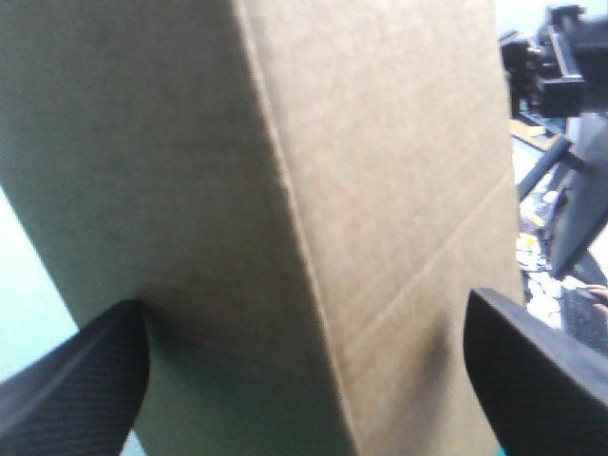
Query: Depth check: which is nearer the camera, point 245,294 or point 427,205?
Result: Point 245,294.
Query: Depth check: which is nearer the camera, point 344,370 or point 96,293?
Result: Point 344,370.
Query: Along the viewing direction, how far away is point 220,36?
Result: Approximately 7.4 centimeters.
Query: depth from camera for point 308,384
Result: Approximately 9.4 centimeters.
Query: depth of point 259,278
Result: Approximately 9.0 centimeters.
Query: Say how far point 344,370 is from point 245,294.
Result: Approximately 2.4 centimeters.
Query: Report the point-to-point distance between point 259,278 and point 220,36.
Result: Approximately 4.4 centimeters.
